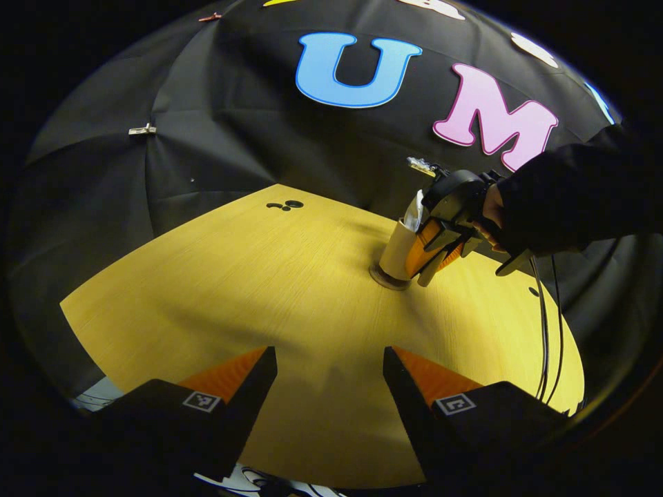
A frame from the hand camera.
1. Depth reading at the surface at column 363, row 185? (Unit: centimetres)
roughly 62.1 cm
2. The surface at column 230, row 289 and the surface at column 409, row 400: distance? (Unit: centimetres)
roughly 27.6 cm
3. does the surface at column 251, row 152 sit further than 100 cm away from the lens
no
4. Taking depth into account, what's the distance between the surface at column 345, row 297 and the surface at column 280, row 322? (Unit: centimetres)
roughly 11.3 cm
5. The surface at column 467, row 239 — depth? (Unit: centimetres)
roughly 27.5 cm
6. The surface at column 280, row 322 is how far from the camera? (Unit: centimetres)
roughly 26.3 cm
